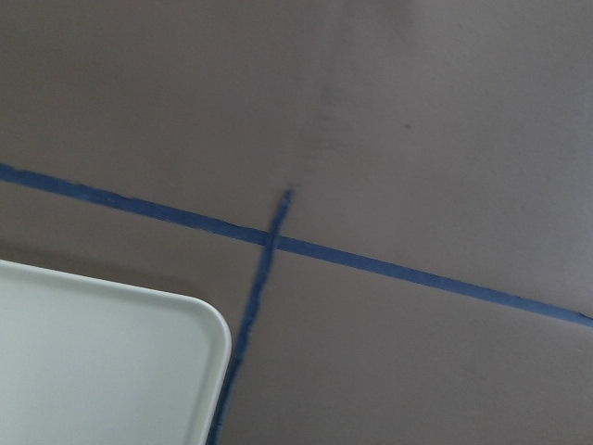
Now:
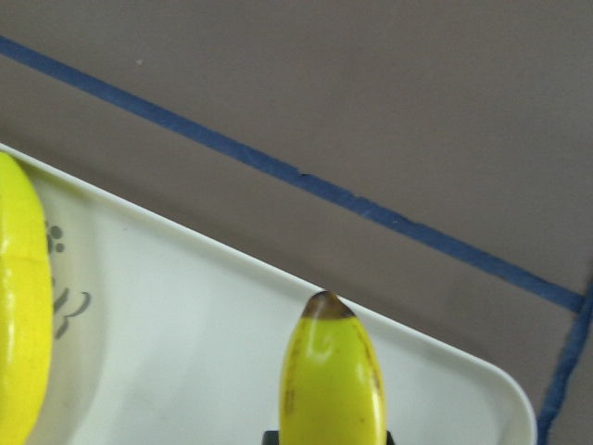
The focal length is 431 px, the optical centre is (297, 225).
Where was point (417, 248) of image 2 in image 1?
[132, 217]
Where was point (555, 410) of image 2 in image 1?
[251, 318]
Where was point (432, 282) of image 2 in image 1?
[148, 241]
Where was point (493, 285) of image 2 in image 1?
[197, 235]
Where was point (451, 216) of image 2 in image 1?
[157, 186]
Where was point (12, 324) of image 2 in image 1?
out of view
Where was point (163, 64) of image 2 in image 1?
out of view
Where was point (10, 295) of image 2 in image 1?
out of view
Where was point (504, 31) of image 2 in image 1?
[181, 26]
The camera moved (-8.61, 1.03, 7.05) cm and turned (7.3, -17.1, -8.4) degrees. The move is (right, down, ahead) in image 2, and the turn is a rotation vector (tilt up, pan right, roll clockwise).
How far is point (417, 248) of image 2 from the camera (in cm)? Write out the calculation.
Match in image 1: (132, 217)
Lens distortion: small
With the camera's turn undone = (132, 217) rotated by (-7.3, 17.1, 8.4) degrees = (266, 258)
Disparity in x = 266 - 417 = -151 px
Pixels from centre = 266 - 297 = -31 px
Depth = (focal length * move right - pixels from centre * move ahead) / disparity = (431 * (-8.61) - (-31) * 7.05) / (-151) = (-3710.91 - (-218.55)) / (-151) = -3492.36 / (-151) = 23.1 cm
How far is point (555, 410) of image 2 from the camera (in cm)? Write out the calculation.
Match in image 1: (251, 318)
Lens distortion: small
With the camera's turn undone = (251, 318) rotated by (-7.3, 17.1, 8.4) degrees = (363, 380)
Disparity in x = 363 - 555 = -192 px
Pixels from centre = 363 - 297 = 66 px
Depth = (focal length * move right - pixels from centre * move ahead) / disparity = (431 * (-8.61) - 66 * 7.05) / (-192) = (-3710.91 - 465.3) / (-192) = -4176.21 / (-192) = 21.8 cm
